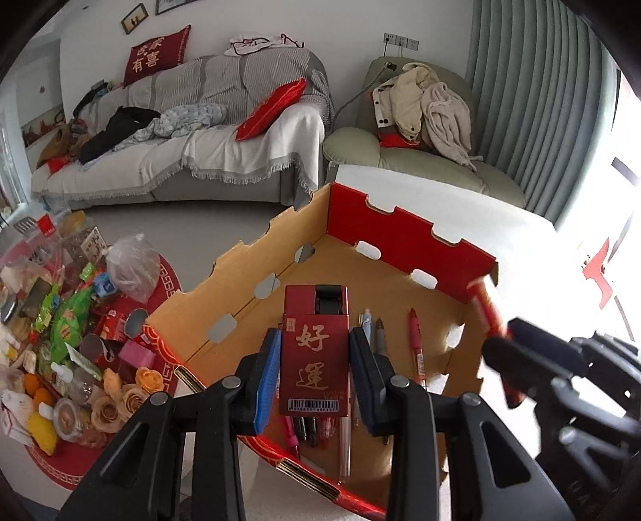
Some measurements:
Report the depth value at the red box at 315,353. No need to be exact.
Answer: The red box at 315,353 has a depth from the camera of 11cm.
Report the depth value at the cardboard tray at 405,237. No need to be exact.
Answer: The cardboard tray at 405,237 has a depth from the camera of 30cm.
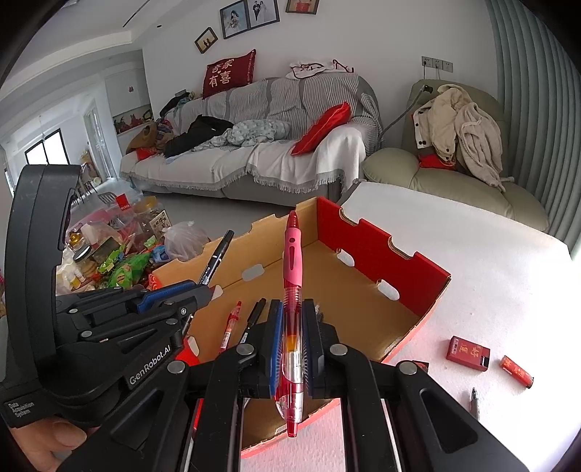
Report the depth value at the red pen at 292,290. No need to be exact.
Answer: The red pen at 292,290 has a depth from the camera of 12cm.
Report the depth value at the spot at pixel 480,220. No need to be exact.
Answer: The spot at pixel 480,220 has a depth from the camera of 40cm.
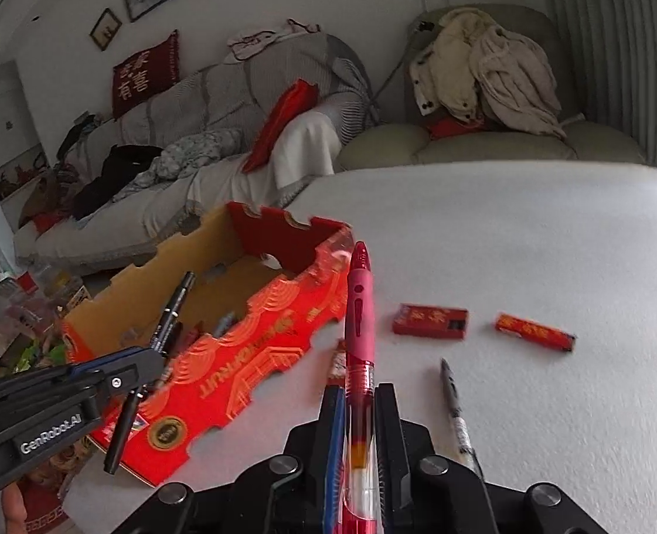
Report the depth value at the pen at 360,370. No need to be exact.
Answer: The pen at 360,370 has a depth from the camera of 12cm.
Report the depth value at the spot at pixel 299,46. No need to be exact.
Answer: The spot at pixel 299,46 has a depth from the camera of 158cm.
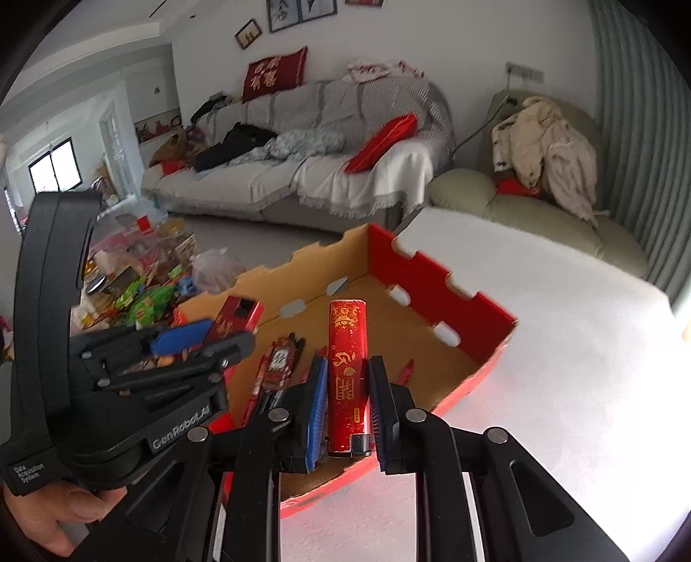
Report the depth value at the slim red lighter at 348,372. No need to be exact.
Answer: The slim red lighter at 348,372 has a depth from the camera of 11cm.
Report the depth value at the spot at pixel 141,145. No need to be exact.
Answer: The spot at pixel 141,145 has a depth from the camera of 265cm.
